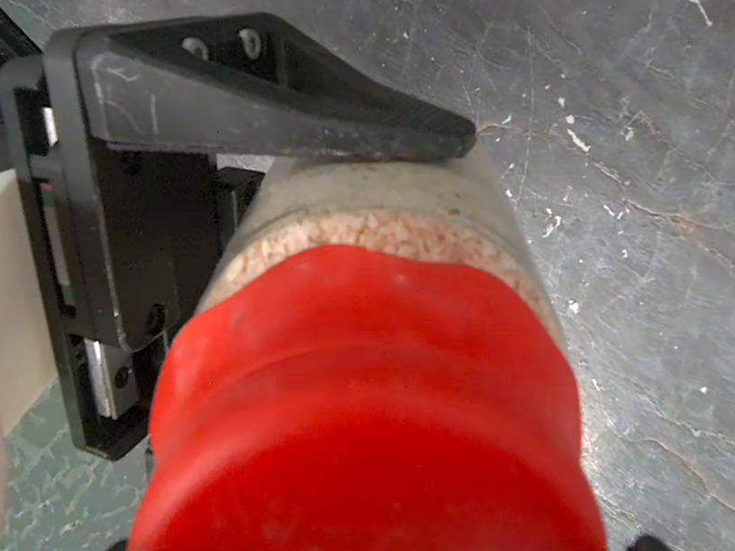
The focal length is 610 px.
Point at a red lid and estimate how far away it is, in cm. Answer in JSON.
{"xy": [364, 529], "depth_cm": 7.3}
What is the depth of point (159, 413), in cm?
9.4
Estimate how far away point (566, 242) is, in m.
0.308
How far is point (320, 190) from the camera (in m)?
0.117
